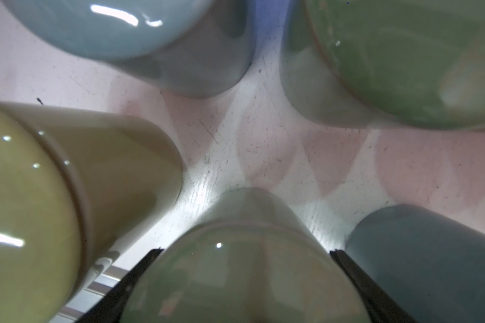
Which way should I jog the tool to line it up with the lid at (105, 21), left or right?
That's left.
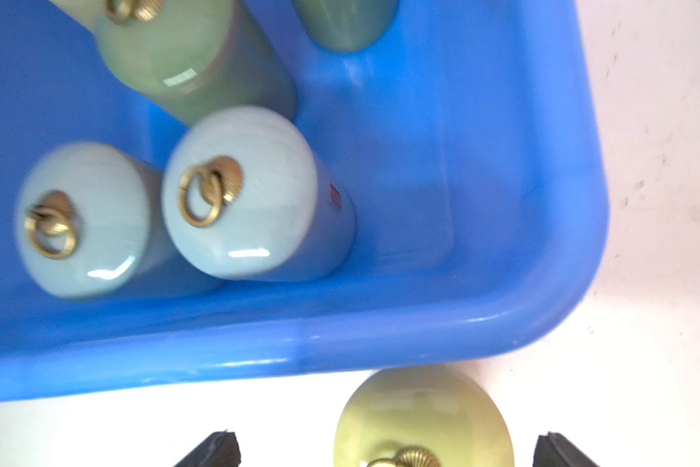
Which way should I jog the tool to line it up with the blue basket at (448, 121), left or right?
That's right.
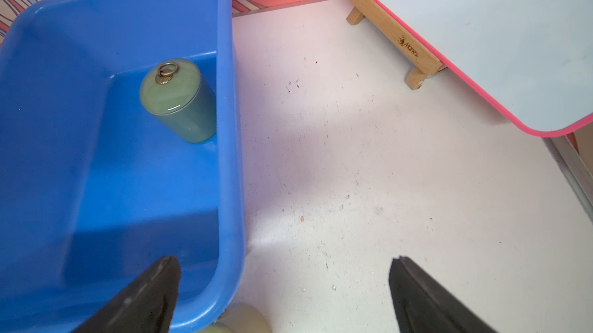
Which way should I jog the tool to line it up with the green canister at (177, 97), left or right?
That's left.
